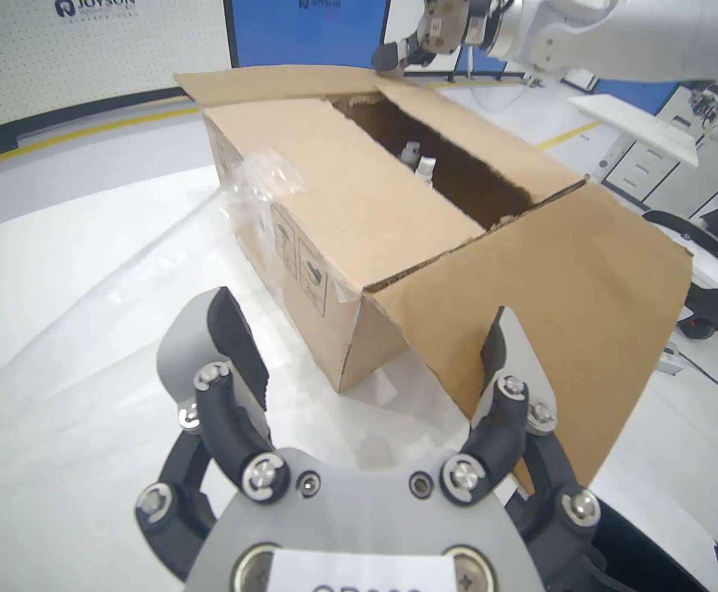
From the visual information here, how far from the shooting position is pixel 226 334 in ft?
0.30

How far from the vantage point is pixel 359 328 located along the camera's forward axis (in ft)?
0.53

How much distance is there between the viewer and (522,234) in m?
0.18

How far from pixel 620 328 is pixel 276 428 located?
10.28 inches

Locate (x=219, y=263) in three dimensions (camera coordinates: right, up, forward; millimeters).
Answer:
(-181, 41, 326)

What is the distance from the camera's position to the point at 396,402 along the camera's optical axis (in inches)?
10.19

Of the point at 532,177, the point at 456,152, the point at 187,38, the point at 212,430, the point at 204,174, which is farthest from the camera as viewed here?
the point at 187,38

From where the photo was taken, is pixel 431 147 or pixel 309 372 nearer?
pixel 309 372

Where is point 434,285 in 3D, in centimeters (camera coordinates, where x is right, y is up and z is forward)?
(3.6, 0.6, 14.0)

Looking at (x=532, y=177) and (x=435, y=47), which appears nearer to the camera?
(x=532, y=177)

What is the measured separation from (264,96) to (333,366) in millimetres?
258

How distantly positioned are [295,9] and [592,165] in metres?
2.89

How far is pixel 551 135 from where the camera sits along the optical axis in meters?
2.72

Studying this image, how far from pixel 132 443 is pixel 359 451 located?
19.0 centimetres

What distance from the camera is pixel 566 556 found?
2.04 inches

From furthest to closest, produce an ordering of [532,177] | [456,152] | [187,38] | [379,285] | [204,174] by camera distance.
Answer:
[187,38] > [204,174] > [456,152] > [532,177] > [379,285]

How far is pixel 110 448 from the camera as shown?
0.667 feet

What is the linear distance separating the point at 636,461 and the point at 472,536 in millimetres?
1452

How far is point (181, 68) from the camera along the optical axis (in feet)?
5.39

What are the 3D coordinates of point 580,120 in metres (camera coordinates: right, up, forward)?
(2.816, 2.309, 3.295)

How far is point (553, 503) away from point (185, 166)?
1880 millimetres

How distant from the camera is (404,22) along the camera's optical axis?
2.34 m

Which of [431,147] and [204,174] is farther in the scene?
[204,174]
